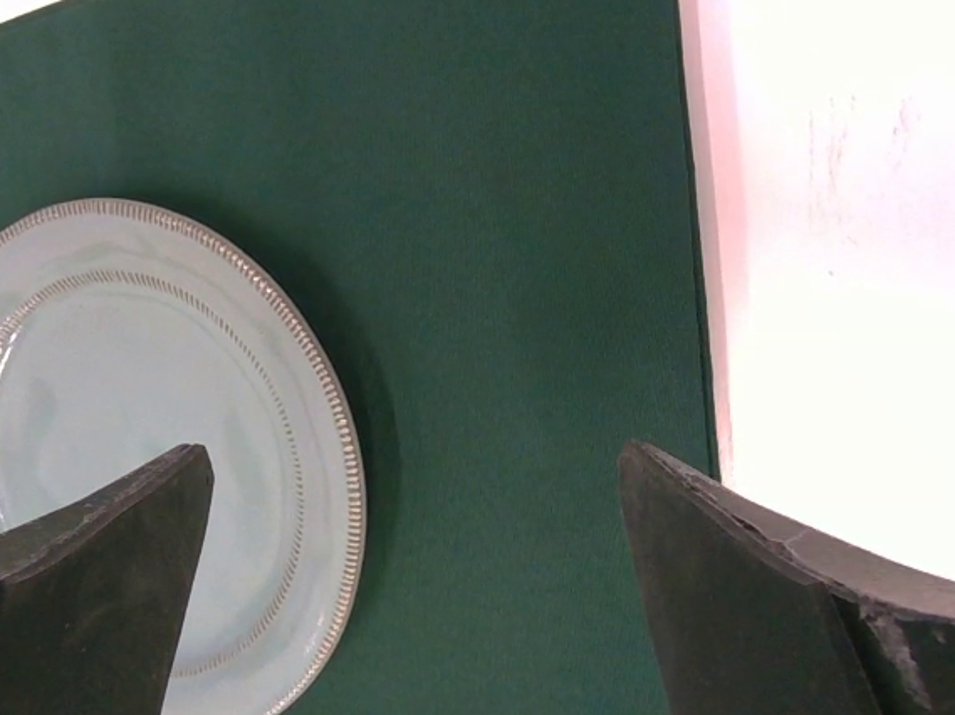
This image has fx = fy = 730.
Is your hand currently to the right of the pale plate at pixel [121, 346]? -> yes
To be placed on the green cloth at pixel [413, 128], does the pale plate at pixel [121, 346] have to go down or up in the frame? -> up
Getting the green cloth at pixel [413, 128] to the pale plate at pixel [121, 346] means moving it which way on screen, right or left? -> left
